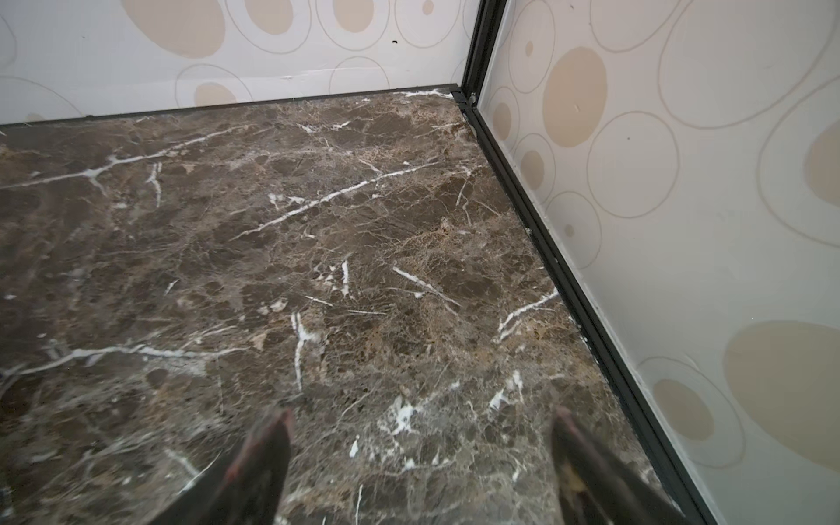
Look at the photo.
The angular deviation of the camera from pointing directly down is 30°.
